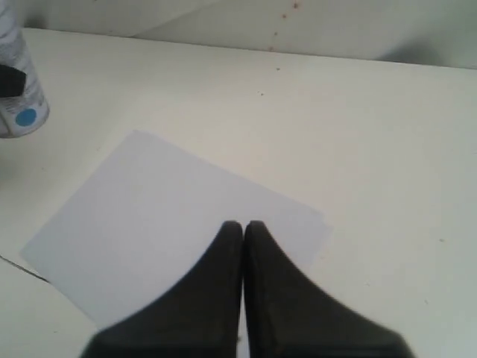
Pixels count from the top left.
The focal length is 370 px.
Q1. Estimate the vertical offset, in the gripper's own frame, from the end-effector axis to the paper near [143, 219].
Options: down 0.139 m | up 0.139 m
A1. down 0.139 m

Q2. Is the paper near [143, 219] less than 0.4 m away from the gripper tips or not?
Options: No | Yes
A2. Yes

